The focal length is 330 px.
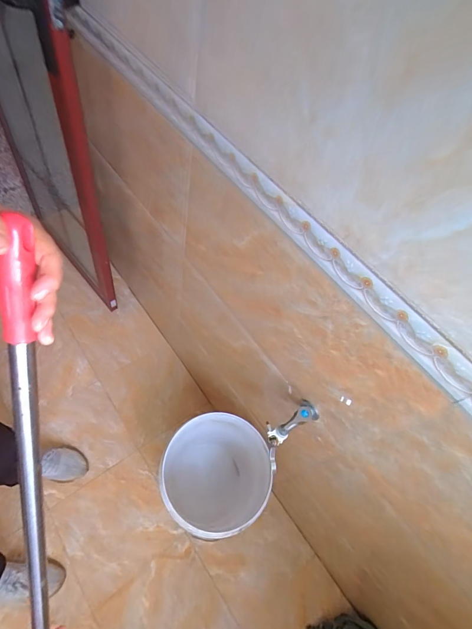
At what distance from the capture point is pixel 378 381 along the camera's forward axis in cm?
49.1

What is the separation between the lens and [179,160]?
0.662 m

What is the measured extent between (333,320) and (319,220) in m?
0.156

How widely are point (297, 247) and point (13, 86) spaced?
41.79 inches

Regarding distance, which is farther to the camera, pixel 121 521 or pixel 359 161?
pixel 121 521

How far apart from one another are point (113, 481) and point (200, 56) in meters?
1.133

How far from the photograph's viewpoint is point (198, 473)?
3.602ft

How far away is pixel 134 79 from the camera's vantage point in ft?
2.270

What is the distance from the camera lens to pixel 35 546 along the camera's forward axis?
1.229 ft

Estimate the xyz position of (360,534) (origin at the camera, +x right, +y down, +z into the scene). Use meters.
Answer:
(0.286, 0.507, 0.762)

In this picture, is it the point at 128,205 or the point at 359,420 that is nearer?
the point at 359,420

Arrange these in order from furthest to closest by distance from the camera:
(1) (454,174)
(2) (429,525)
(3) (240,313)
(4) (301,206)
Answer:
1. (3) (240,313)
2. (2) (429,525)
3. (4) (301,206)
4. (1) (454,174)

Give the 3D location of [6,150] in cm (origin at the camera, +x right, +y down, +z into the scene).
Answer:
(-127.6, -91.2, 183.8)

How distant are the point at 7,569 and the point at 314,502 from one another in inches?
31.35

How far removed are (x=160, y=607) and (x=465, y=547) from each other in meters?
0.837

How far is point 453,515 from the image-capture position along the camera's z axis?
48.5 cm

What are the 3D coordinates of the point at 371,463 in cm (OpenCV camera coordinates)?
(24.1, 26.5, 58.8)

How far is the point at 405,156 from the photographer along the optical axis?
1.076 feet

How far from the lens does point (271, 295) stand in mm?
623

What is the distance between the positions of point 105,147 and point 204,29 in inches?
23.15

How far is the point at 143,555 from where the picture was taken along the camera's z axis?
3.189ft

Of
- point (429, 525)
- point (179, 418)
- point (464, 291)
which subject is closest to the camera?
point (464, 291)
